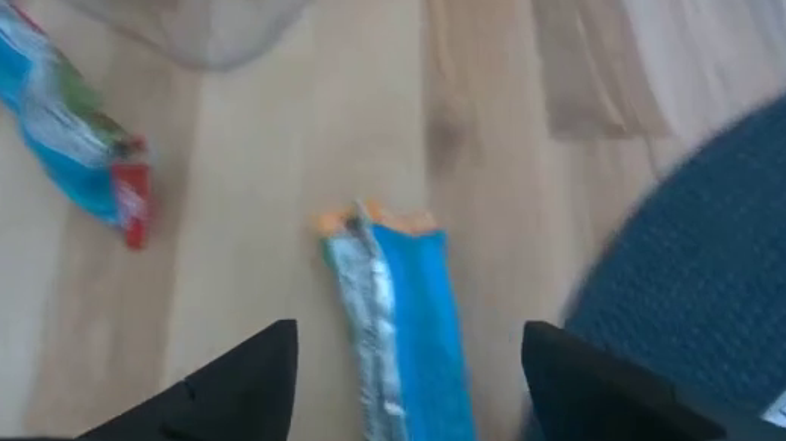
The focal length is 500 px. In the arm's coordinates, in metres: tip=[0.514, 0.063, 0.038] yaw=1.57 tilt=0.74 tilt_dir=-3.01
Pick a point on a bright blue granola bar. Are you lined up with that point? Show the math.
Bright blue granola bar: pixel (406, 356)
Where the gripper would land if lowered vertically: (417, 361)
Offset right in the image ≈ -0.003 m
Offset up in the image ≈ 0.001 m
Image right, in the arm's axes = (cos(yaw), sin(yaw)) = (cos(1.57), sin(1.57)) = (0.001, 1.000)
Image up, in the arm's axes = (-sin(yaw), cos(yaw)) = (-1.000, 0.001)
Move = offset right · image right + offset up · image up = -0.003 · (0.001, 1.000) + 0.001 · (-1.000, 0.001) = (-0.001, -0.003) m
Goal = tip + move = (0.514, 0.063) + (-0.001, -0.003) = (0.513, 0.060) m
Distance to move = √((-0.001)² + (-0.003)²) = 0.003 m
Lined up (within 0.02 m)? 0.003 < 0.02, so yes
